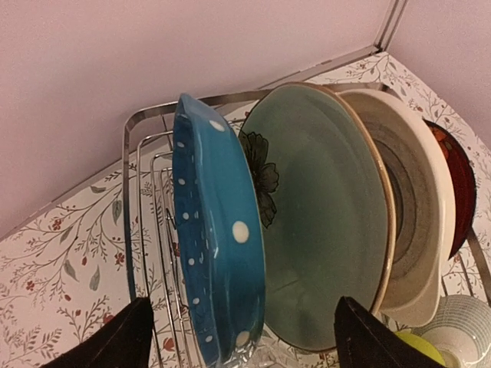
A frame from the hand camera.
If the image were flipped top to bottom before planning, on which side, left or right, would the white plate located at (406, 143) appear?
Answer:
right
Which way should the dark red plate located at (457, 160) be pushed to move it toward the nearest side edge of the photo, left or right?
Answer:
right
If the image were cropped to keep only x < width / 2, would the part of the dark red plate located at (457, 160) be cut out?
Answer:
yes
